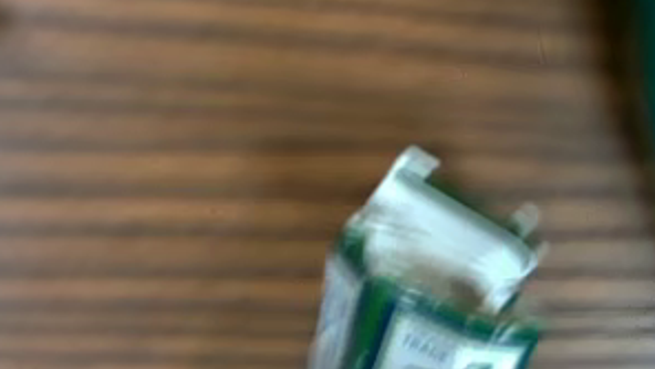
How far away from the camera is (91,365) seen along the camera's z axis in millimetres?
147

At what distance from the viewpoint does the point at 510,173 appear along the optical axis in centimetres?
14.3

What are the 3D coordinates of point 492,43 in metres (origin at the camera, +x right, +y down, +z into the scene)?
(0.032, -0.027, 0.135)

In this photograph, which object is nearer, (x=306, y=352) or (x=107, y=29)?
(x=107, y=29)

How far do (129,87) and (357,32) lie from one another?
0.04 meters

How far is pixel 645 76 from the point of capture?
0.444 ft

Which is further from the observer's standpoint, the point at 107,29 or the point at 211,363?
the point at 211,363

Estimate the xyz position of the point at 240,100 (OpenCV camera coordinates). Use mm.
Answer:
(-16, -15, 134)

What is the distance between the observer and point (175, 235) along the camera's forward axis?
0.14 meters

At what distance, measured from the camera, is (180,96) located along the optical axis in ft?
0.44

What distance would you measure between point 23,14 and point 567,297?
0.392 feet

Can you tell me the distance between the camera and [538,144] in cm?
14.2

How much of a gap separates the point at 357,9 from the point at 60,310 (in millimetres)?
80

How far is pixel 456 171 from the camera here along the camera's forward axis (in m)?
0.14

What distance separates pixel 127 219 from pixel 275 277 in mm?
30

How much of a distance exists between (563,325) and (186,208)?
0.08 metres

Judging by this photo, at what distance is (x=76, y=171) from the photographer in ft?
0.44

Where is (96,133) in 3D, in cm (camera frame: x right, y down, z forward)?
(-4.1, -0.9, 13.3)

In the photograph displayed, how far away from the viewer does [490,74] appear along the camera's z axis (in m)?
0.14
